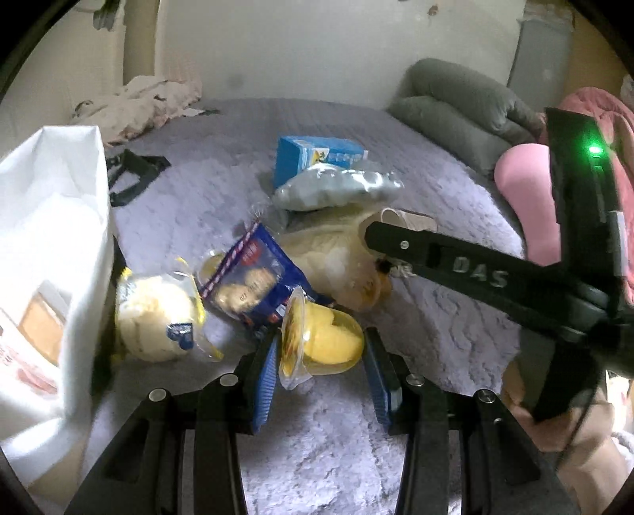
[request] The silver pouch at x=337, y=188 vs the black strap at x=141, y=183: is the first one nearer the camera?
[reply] yes
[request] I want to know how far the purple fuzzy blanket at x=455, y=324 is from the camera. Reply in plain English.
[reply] The distance from the camera to the purple fuzzy blanket at x=455, y=324 is 22.9 centimetres.
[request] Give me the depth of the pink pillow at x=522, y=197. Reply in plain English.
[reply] From where the picture was taken, the pink pillow at x=522, y=197 is about 41.8 centimetres away.
